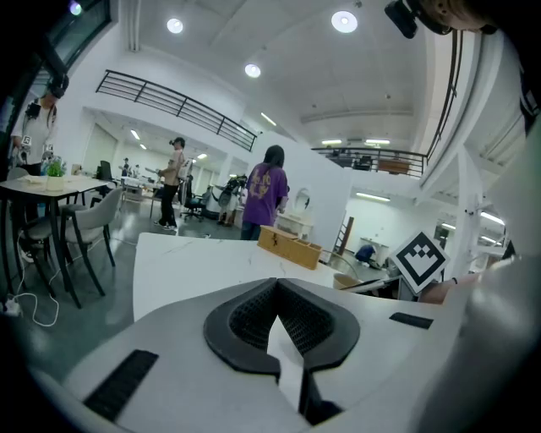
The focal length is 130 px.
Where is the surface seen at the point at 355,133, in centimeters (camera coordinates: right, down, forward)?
(425.9, -430.4, 535.3)

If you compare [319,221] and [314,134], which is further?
[314,134]

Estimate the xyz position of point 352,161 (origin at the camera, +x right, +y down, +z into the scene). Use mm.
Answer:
(2824, -1944, 3963)

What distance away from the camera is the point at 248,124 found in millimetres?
5797

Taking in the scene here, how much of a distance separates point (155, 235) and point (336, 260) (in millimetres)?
3519

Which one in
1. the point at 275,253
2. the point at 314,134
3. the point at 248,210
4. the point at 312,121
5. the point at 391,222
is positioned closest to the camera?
the point at 275,253

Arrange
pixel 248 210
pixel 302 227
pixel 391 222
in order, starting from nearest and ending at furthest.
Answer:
pixel 248 210
pixel 302 227
pixel 391 222

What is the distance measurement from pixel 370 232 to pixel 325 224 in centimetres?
263.1

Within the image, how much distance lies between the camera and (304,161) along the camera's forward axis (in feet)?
10.396

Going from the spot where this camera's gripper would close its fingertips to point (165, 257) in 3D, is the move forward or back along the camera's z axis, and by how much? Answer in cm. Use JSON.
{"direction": "forward", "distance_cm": 14.5}

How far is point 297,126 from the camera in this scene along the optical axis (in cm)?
622.3

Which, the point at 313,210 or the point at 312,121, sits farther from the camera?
the point at 312,121

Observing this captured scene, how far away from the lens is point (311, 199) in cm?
293.6

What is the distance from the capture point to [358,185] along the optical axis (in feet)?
12.011

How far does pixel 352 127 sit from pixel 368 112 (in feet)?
4.011

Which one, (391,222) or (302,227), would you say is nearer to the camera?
(302,227)

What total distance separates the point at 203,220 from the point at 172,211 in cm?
129.2

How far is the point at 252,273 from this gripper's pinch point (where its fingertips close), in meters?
0.275

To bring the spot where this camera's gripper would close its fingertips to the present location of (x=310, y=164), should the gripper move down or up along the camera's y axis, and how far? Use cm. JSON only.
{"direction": "up", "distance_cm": 133.9}

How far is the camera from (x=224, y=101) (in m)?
3.674

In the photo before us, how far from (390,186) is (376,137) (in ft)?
13.377

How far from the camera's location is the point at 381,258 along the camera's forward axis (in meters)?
3.413

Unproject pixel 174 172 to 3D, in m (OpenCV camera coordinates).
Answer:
(-1.690, -0.736, 1.797)

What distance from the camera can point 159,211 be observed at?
2.688 m

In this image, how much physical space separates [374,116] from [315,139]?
12.819ft

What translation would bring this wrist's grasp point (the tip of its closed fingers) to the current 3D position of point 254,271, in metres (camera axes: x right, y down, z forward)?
(-0.065, 0.116, 0.252)

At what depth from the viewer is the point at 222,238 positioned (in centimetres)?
246.8
